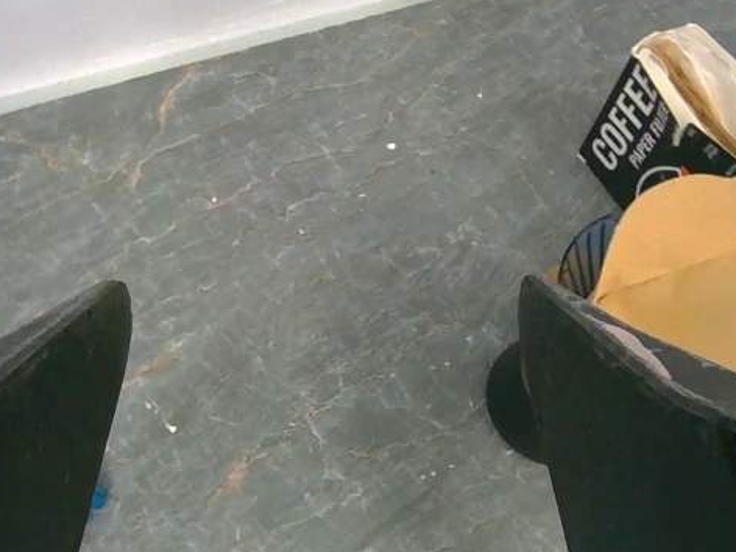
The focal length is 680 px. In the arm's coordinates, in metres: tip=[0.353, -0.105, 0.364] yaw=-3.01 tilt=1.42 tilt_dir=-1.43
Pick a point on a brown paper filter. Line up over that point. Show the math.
Brown paper filter: at (711, 279)
Where the gripper would land: (347, 505)
Offset right in the picture ≈ 0.152 m
Offset up in the picture ≈ 0.053 m
Picture right, in the arm's axes = (cos(yaw), sin(yaw)) = (cos(-3.01), sin(-3.01)) = (-0.991, -0.131)
Picture up, in the arm's axes = (-sin(yaw), cos(yaw)) = (0.131, -0.991)
Move = offset right * picture right + offset up * picture up = 0.152 * (-0.991, -0.131) + 0.053 * (0.131, -0.991) = (-0.144, -0.072) m
Target = tip + move = (0.353, -0.105) + (-0.144, -0.072) = (0.209, -0.177) m
Length of the move = sqrt((-0.144)^2 + (-0.072)^2) = 0.161 m
Lined up before moving (within 0.02 m)? 0.161 >= 0.02, so no
